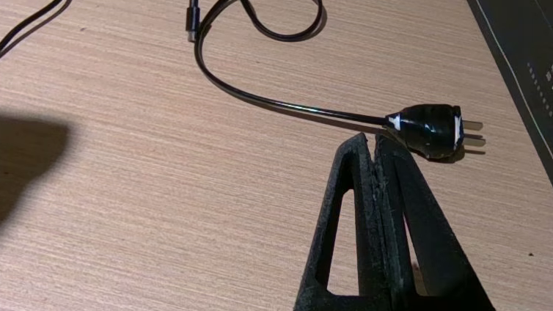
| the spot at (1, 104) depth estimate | 12 inches. |
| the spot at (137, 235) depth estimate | 10 inches. |
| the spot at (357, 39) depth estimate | 13 inches. |
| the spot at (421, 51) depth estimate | 13 inches. |
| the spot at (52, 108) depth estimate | 12 inches. |
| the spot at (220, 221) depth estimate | 10 inches. |
